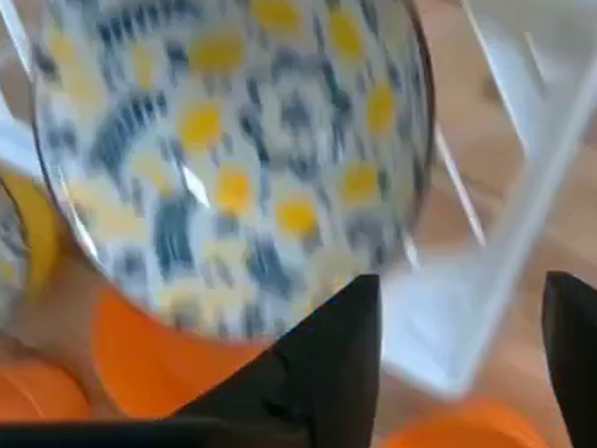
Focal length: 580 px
What's the depth of the surface at column 564, row 161 in this frame?
[1] 11 centimeters [2] 17 centimeters [3] 8 centimeters
[2]
Please report the distance between the lens and the surface at column 255, row 400.
[1] 3 centimeters [2] 6 centimeters
[2]
The surface at column 565, row 266 — depth?
[1] 31 centimeters [2] 3 centimeters [3] 14 centimeters [4] 7 centimeters
[1]
